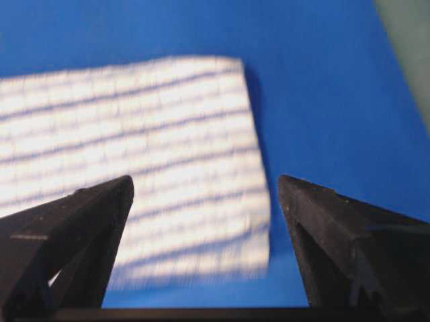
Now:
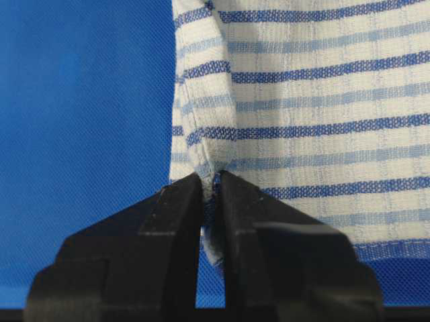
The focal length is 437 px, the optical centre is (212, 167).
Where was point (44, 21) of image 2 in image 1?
out of view
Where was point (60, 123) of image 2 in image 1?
out of view
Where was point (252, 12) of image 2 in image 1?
out of view
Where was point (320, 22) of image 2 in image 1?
out of view
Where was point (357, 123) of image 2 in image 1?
out of view
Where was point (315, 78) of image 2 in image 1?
out of view
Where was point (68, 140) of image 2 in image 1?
out of view
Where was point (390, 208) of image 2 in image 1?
out of view
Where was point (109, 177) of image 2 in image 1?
out of view
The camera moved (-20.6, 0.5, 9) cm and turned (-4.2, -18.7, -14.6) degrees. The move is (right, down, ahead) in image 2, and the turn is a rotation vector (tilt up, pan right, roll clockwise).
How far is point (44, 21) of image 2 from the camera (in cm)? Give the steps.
Match in image 1: out of view, so can't triangulate
Estimated depth ≈ 23.8 cm
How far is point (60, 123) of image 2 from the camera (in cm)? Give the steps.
Match in image 1: out of view, so can't triangulate
Estimated depth ≈ 22.4 cm
